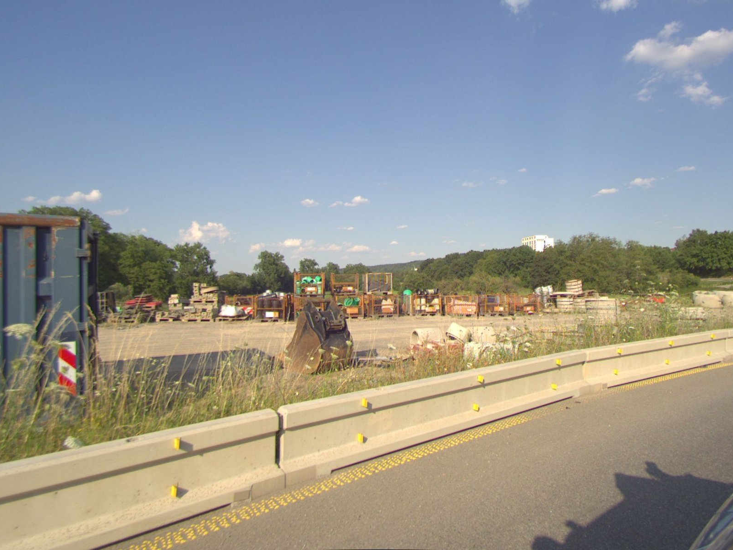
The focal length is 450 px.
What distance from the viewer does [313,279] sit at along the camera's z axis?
19.6m

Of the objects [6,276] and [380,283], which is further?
[380,283]

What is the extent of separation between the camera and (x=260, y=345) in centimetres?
1129

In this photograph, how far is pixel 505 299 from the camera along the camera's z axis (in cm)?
2188

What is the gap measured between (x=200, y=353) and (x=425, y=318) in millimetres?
10898

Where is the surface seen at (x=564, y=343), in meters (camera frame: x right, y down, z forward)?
(3.31, 1.11, 7.52)

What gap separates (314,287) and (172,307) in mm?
6594

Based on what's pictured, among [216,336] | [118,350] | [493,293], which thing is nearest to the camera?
[118,350]

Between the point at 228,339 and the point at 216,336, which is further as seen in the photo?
the point at 216,336

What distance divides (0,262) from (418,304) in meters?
17.0

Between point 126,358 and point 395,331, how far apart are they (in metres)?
7.40

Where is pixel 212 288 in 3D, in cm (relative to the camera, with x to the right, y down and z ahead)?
(-680, 56, 2033)

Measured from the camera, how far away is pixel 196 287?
67.2ft

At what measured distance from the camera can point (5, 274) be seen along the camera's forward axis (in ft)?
14.9

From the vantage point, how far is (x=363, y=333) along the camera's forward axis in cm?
1362

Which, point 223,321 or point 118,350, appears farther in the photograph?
point 223,321

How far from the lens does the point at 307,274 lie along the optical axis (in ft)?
65.9

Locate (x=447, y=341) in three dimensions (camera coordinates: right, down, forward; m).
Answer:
(1.61, 1.28, 9.00)

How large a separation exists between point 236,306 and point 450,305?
973 centimetres

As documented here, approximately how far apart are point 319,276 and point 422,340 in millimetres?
10732

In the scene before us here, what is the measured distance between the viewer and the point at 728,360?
285 inches

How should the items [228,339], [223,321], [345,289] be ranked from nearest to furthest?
[228,339] < [223,321] < [345,289]

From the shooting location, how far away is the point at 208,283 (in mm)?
20671
